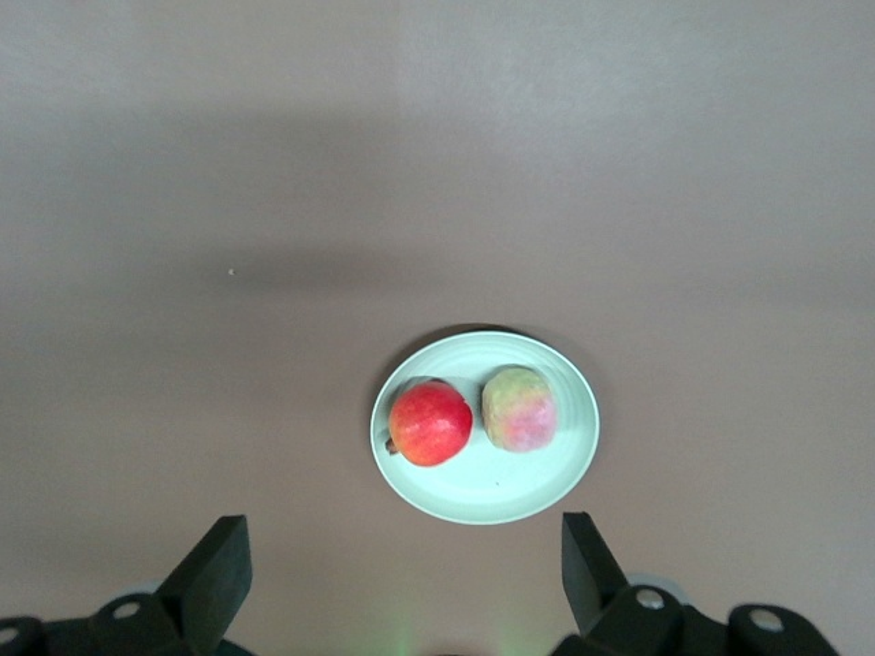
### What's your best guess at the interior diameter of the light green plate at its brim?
roughly 212 mm

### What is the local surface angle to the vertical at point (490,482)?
roughly 84 degrees

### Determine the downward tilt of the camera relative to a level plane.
roughly 67 degrees

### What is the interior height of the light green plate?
roughly 20 mm

